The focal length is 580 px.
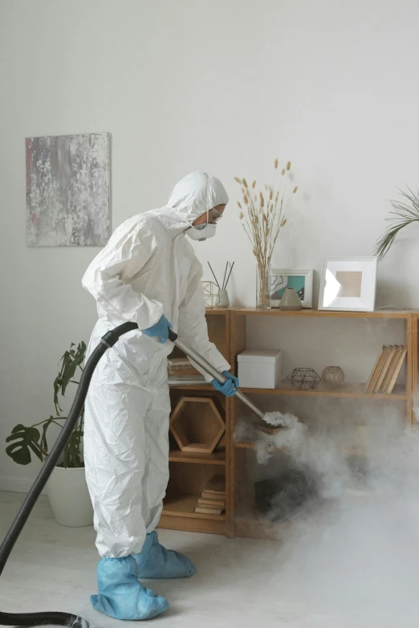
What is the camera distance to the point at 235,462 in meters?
2.61

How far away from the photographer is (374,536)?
2.35m

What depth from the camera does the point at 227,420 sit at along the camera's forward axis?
8.50 ft

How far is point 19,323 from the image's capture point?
10.5ft

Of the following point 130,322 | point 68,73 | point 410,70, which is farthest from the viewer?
point 68,73

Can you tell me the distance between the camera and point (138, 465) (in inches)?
81.9

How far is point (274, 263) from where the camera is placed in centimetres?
279

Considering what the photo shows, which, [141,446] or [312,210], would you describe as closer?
[141,446]

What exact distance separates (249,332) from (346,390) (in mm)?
581

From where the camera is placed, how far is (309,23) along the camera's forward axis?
2.66 meters

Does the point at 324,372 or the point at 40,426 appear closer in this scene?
the point at 324,372

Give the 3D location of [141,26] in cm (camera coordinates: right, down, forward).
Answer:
(-34, -143, 290)

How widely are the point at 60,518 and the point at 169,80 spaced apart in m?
2.18

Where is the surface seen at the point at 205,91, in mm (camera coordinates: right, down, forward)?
(-17, -1073, 2822)

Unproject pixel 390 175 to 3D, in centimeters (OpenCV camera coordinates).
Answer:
(81, -62, 260)

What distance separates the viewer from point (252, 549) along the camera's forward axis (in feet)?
8.09

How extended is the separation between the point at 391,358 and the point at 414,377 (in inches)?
4.7

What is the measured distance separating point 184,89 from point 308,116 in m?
0.63

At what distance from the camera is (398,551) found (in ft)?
7.43

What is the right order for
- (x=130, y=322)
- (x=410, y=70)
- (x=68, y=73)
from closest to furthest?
1. (x=130, y=322)
2. (x=410, y=70)
3. (x=68, y=73)

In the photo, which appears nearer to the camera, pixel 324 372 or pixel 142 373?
pixel 142 373

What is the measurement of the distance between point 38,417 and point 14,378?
0.25 metres

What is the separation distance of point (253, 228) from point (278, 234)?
121 mm
